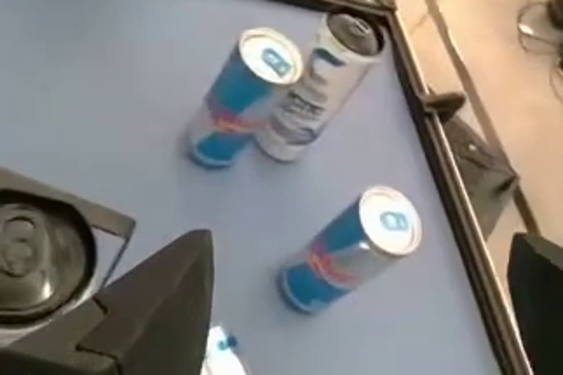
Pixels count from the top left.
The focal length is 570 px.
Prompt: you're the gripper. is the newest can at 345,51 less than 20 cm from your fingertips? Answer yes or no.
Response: no

